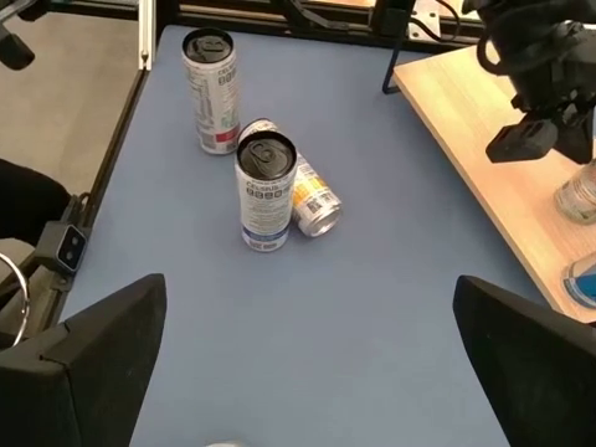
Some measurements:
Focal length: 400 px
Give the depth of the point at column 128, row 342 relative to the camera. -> Approx. 0.081 m.
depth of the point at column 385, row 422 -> Approx. 0.403 m.
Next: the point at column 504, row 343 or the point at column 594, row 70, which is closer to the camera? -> The point at column 504, row 343.
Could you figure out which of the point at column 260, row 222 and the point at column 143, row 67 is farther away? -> The point at column 143, row 67.
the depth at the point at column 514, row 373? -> Approx. 0.085 m.
